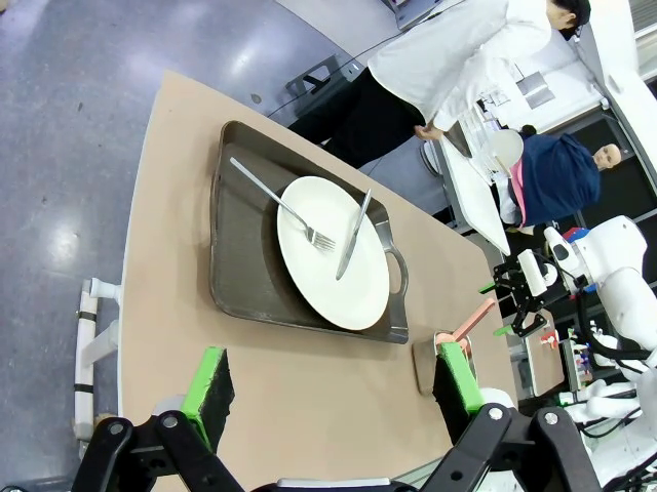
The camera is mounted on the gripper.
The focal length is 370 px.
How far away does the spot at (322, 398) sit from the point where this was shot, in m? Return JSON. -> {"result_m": 0.473}
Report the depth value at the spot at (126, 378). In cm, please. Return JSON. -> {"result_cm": 30.1}
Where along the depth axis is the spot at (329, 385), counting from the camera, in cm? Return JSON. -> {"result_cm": 49.0}
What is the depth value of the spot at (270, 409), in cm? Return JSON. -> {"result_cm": 40.9}
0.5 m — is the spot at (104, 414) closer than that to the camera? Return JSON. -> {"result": false}
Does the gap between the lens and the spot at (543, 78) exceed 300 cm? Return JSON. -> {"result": true}
